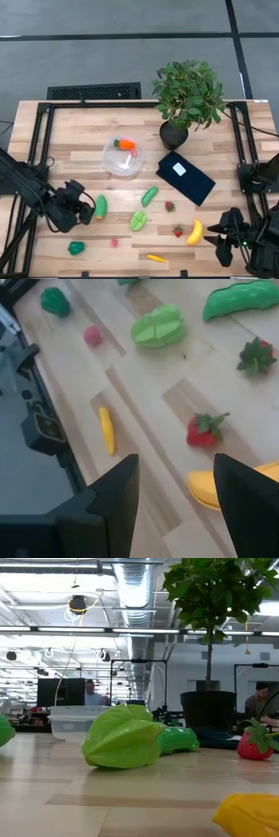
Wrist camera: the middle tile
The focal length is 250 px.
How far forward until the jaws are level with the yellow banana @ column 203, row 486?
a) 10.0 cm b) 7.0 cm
a
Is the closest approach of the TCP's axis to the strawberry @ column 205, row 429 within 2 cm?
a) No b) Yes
a
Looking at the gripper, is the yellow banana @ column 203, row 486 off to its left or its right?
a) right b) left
a
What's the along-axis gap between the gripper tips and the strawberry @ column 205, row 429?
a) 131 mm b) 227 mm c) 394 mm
a
